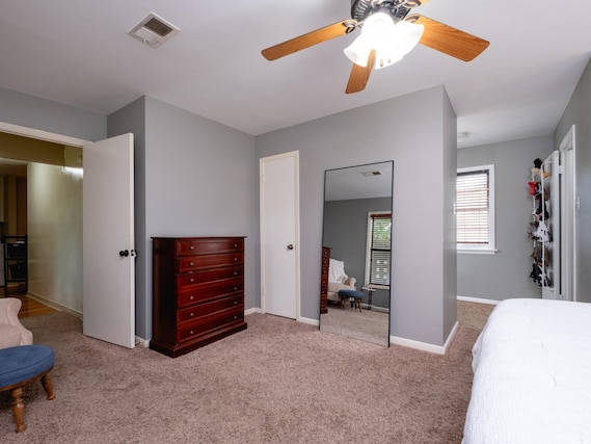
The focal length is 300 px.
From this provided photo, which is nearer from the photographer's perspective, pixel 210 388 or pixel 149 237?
pixel 210 388

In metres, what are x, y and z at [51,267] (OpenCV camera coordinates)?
(-3.69, 0.69, 4.37)

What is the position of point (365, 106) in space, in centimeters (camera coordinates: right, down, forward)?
(74, -124, 327)

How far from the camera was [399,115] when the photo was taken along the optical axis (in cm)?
305

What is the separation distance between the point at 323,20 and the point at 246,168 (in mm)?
2416

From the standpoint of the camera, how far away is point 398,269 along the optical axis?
120 inches

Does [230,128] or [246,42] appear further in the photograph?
[230,128]

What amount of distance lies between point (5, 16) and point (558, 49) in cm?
375

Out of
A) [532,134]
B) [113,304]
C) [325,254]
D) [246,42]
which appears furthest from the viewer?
[532,134]

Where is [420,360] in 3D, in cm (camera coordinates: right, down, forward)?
(108, 120, 266)

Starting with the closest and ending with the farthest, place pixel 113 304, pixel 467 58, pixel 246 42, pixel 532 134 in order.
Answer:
pixel 467 58 → pixel 246 42 → pixel 113 304 → pixel 532 134

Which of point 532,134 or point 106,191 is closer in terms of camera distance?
point 106,191

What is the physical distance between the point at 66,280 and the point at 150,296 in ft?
6.93

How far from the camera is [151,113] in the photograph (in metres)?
2.92

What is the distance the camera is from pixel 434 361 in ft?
8.66

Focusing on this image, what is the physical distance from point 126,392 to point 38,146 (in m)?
3.83

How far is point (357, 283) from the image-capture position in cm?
328

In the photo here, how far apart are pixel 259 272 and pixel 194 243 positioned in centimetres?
145

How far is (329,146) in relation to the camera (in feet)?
11.6

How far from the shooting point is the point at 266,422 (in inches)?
69.3

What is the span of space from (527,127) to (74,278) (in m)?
6.26

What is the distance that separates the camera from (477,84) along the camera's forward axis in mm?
2816

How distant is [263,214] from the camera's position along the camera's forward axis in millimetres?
4078
